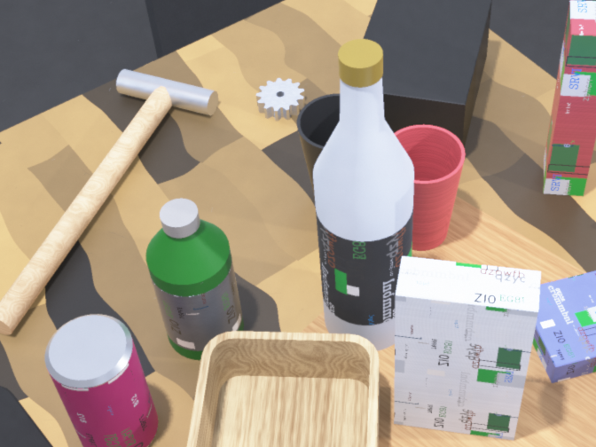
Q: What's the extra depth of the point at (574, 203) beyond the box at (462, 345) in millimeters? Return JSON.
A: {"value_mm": 249}
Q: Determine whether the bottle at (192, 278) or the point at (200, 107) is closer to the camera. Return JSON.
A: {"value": "bottle at (192, 278)"}
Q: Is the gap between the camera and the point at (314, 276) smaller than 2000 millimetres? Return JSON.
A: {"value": true}
